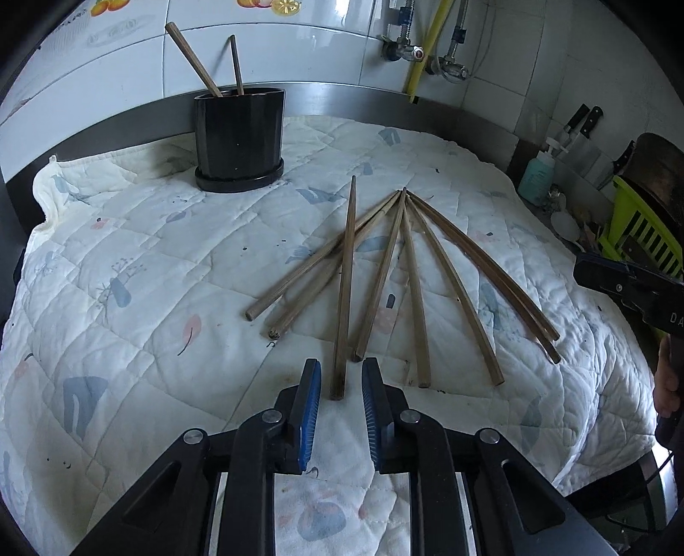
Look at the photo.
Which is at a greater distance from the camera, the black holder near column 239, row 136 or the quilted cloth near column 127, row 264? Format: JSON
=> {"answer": "black holder"}
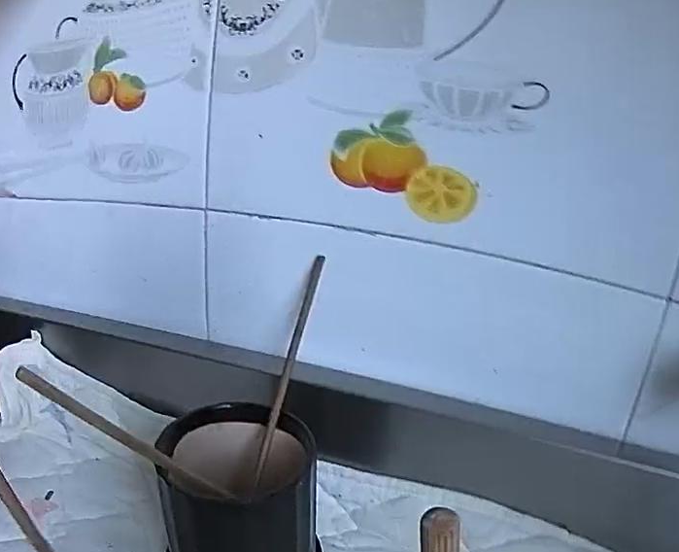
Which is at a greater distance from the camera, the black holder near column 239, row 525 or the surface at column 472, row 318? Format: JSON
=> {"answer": "surface at column 472, row 318"}
